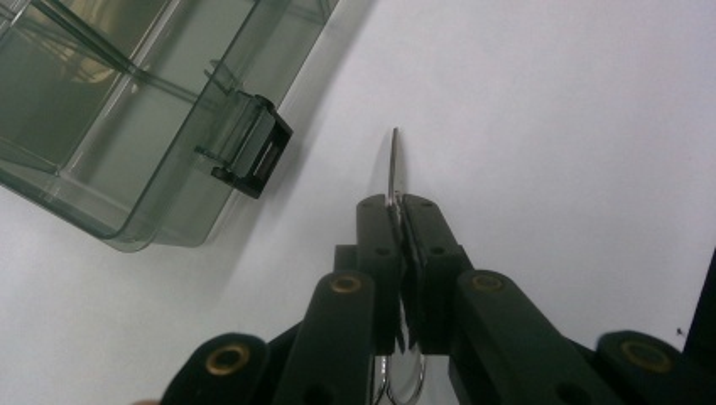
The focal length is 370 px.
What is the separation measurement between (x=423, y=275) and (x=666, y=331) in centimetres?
9.9

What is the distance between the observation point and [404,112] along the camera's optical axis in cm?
13.5

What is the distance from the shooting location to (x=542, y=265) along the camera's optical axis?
0.403ft

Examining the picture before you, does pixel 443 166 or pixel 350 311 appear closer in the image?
pixel 350 311

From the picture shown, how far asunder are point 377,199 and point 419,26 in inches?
2.97

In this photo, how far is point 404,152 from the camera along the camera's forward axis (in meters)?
0.13

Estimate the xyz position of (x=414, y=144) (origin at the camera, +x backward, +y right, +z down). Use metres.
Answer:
(-0.133, 0.020, -0.021)

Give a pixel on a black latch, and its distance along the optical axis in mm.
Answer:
(255, 156), 113 mm

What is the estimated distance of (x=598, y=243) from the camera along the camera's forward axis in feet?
0.40

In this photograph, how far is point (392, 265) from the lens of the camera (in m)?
0.08

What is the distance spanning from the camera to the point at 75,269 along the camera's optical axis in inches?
5.16

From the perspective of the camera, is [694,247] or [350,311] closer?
[350,311]

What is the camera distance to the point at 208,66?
142mm

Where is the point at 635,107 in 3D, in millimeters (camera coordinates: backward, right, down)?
(-131, 100, -35)

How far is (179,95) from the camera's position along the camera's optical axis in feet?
0.46

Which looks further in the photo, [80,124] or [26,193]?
[80,124]

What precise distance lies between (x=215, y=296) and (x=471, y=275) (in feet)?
0.30

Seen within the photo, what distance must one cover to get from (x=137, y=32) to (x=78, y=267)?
0.304 ft
